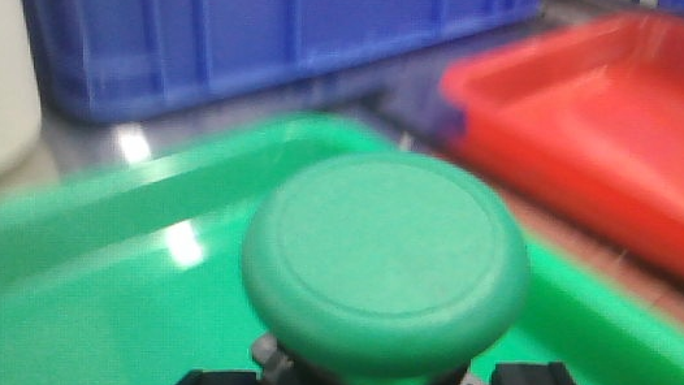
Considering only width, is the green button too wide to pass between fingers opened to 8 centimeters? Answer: no
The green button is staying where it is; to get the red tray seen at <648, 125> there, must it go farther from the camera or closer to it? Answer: closer
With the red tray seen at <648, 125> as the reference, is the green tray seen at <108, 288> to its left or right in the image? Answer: left
